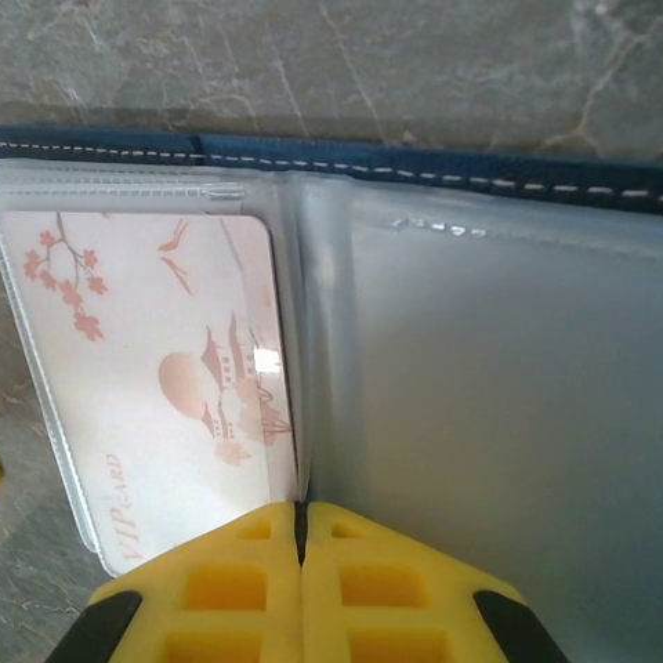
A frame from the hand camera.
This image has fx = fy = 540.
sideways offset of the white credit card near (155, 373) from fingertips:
left: 0.027 metres
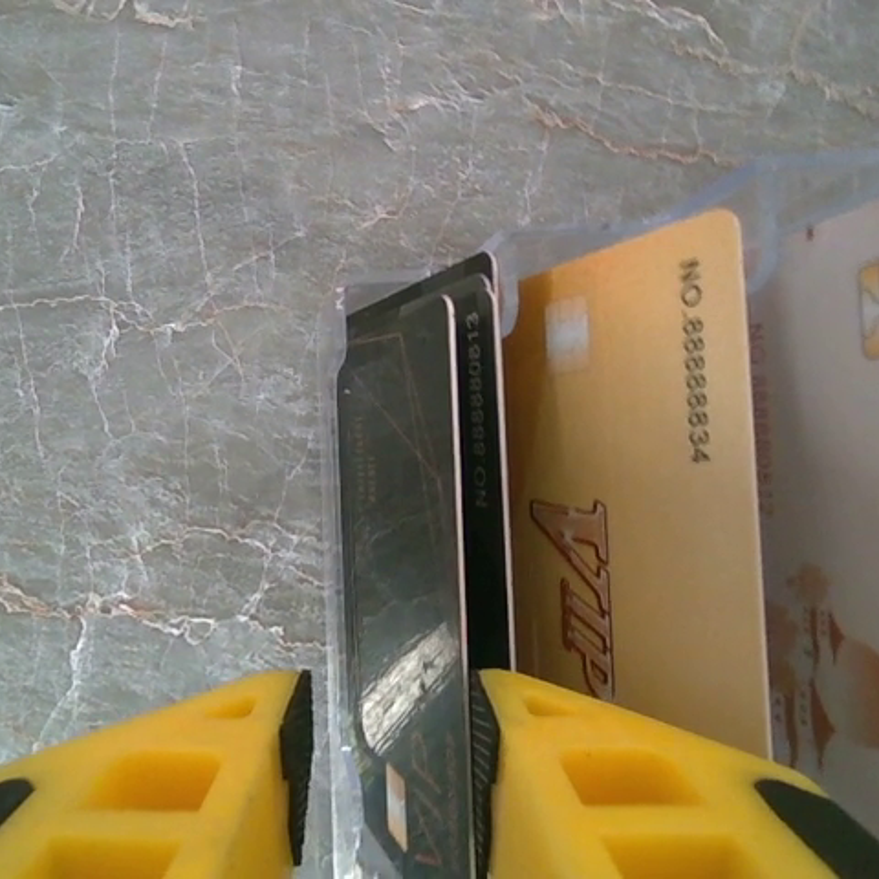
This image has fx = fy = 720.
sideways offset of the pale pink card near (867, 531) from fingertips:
right: 0.054 metres
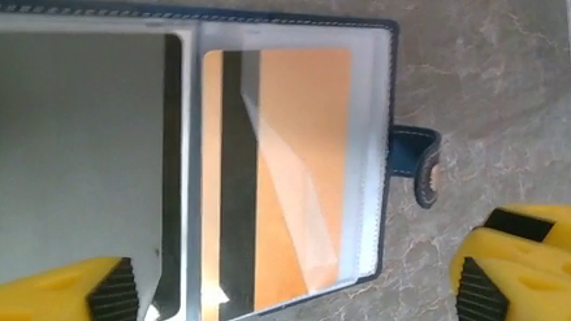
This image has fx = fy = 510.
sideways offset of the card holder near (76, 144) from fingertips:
left: 0.060 metres
